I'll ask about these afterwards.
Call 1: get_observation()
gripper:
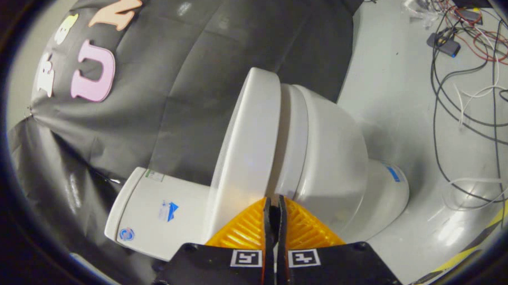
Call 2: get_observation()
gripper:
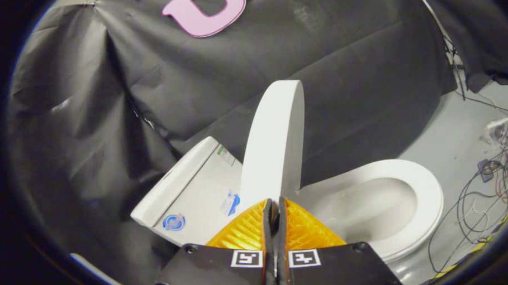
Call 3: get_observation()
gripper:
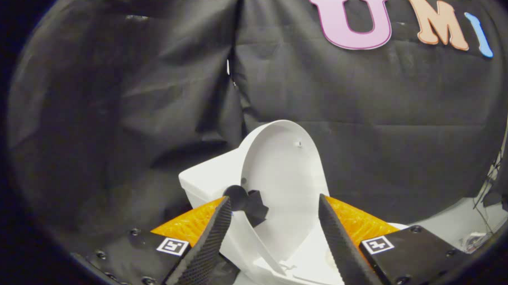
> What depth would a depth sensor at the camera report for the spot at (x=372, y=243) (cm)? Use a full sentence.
The photo places the spot at (x=372, y=243) at a depth of 6.4 cm.
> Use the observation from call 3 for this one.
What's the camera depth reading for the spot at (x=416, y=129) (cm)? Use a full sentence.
The distance between the camera and the spot at (x=416, y=129) comes out to 49.0 cm.
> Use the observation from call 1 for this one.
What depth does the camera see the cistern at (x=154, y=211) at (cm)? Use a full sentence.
The camera sees the cistern at (x=154, y=211) at a depth of 40.5 cm.
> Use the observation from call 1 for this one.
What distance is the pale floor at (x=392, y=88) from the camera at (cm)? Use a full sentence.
The z-distance from the camera to the pale floor at (x=392, y=88) is 42.8 cm.
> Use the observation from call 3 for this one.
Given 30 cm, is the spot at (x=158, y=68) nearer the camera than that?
no
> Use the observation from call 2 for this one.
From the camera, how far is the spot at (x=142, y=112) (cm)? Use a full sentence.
The camera depth at the spot at (x=142, y=112) is 69.8 cm.
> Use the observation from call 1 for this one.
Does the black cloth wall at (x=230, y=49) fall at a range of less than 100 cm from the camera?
yes
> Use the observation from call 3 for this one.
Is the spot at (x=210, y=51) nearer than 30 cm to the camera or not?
no
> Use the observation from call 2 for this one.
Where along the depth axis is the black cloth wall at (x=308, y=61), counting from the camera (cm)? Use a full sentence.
The photo places the black cloth wall at (x=308, y=61) at a depth of 55.8 cm.
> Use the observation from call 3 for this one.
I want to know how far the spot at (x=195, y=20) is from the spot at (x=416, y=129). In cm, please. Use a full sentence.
distance from the spot at (x=195, y=20) to the spot at (x=416, y=129) is roughly 94.4 cm
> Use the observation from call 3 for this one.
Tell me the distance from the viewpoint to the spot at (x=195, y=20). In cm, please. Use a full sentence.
The spot at (x=195, y=20) sits 48.7 cm from the camera.
